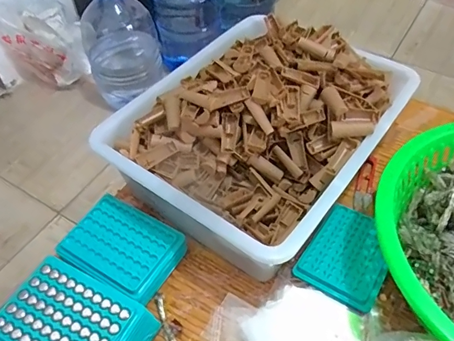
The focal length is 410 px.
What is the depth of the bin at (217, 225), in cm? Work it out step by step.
Opposite edges: (375, 53), (223, 257)
Actual size ≈ 33.6 cm
Size in pixels = √((375 − 223)² + (257 − 53)²) = 254 px
Depth = focal length × actual size / size in pixels = 410 × 33.6 / 254 = 54.2 cm
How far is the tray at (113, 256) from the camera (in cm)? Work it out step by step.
Opposite edges: (77, 223), (170, 274)
Actual size ≈ 13.0 cm
Size in pixels = √((170 − 77)² + (274 − 223)²) = 106 px
Depth = focal length × actual size / size in pixels = 410 × 13.0 / 106 = 50.3 cm
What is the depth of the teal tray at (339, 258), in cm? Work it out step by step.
Opposite edges: (372, 217), (327, 295)
Actual size ≈ 10.8 cm
Size in pixels = √((372 − 327)² + (295 − 217)²) = 90 px
Depth = focal length × actual size / size in pixels = 410 × 10.8 / 90 = 49.2 cm
